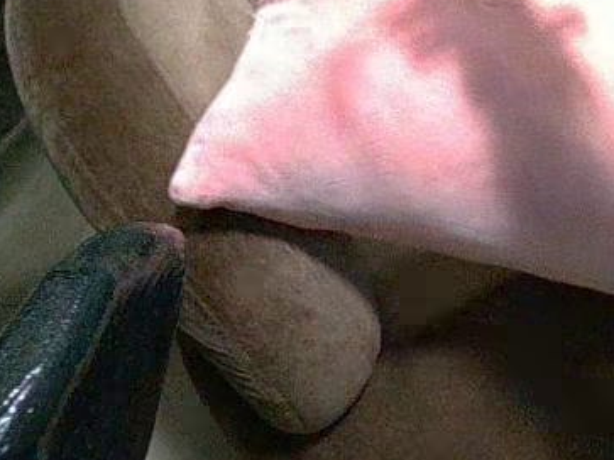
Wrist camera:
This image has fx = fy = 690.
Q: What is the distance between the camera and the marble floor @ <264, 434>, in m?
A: I can't tell, because I don't see any marble floor.
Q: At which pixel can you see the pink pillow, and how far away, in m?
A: <479, 105>, 0.419 metres
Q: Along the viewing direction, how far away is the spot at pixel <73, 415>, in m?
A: 0.067 metres.
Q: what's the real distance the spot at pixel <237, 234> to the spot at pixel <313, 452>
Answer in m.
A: 0.228 metres.
